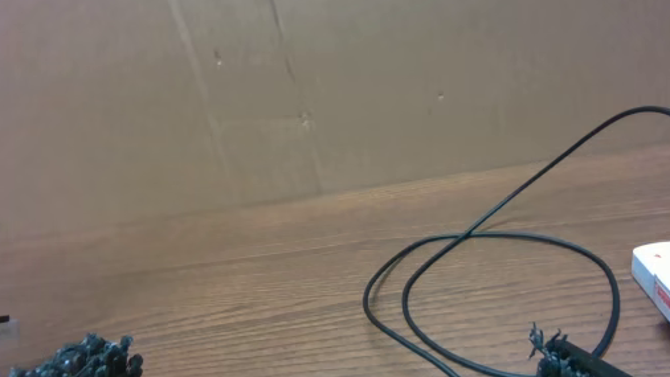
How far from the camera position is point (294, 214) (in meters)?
0.618

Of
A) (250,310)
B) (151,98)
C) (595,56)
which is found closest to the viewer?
(250,310)

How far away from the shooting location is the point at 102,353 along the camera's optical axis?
0.085 m

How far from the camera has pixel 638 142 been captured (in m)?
0.557

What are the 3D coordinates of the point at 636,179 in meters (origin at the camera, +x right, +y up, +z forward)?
(0.348, 0.010, 0.493)

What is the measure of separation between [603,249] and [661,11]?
0.306 metres

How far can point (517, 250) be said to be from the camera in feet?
1.394

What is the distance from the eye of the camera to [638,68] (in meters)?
0.523

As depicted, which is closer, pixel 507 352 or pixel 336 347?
pixel 507 352

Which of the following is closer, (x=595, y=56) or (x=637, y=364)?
(x=637, y=364)

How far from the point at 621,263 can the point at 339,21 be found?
1.363ft

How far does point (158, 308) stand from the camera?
0.476 m

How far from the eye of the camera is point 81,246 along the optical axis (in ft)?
2.274

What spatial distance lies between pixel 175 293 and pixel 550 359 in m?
0.478

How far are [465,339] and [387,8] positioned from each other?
40.2 cm

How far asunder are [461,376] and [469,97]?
0.377 meters

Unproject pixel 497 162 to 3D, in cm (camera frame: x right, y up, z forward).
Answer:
(22.5, 3.6, 59.6)

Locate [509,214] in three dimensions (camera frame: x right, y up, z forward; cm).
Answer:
(19.8, -3.0, 48.7)

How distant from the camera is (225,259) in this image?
54.4 cm

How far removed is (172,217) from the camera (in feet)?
2.354

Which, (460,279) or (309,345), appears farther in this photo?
(460,279)

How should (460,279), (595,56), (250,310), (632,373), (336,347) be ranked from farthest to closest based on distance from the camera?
(595,56) → (250,310) → (460,279) → (336,347) → (632,373)

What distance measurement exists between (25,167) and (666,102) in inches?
38.00
